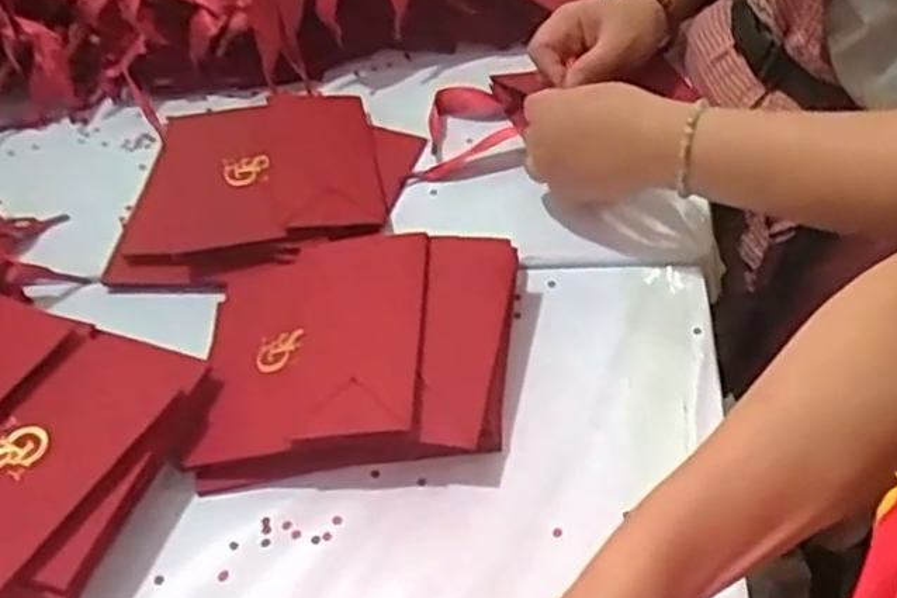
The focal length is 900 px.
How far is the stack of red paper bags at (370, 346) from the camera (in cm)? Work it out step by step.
Opposite edges: (198, 491), (510, 244)
Actual size ≈ 23.3 cm
Size in pixels = √((510 - 198)² + (491 - 244)²) = 398 px
Distance = focal length · actual size / size in pixels = 900 · 23.3 / 398 = 52.7 cm
